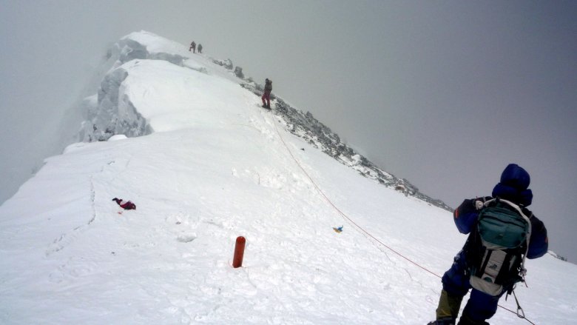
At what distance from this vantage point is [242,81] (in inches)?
1318

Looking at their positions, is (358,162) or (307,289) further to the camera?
(358,162)

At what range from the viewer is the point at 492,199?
3.16 meters

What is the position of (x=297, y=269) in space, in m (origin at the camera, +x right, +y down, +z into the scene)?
(0.19, 2.22, 5.29)

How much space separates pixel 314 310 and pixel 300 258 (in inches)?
67.3

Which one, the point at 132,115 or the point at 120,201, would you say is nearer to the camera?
the point at 120,201

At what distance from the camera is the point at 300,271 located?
526cm

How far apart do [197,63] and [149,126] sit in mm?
18112

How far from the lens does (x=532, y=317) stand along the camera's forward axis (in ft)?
18.6

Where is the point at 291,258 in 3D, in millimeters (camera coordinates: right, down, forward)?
(75, 2146, 5758)

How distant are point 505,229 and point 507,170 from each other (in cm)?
80

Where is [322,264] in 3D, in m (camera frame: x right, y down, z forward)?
(0.79, 2.33, 5.84)

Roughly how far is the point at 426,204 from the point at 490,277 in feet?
61.8

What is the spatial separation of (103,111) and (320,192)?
22.6 metres

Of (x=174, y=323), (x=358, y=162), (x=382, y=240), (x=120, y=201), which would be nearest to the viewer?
(x=174, y=323)

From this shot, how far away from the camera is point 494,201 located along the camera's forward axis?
122 inches

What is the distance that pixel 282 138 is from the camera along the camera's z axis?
1614cm

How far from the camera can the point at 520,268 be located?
3.00 metres

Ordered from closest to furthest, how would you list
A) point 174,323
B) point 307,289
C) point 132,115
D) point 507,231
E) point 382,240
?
point 507,231 < point 174,323 < point 307,289 < point 382,240 < point 132,115

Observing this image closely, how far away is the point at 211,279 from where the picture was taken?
431 centimetres

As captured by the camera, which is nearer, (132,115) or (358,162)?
(132,115)

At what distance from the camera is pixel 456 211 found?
3.51 metres

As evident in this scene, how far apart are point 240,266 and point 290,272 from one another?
3.31 ft
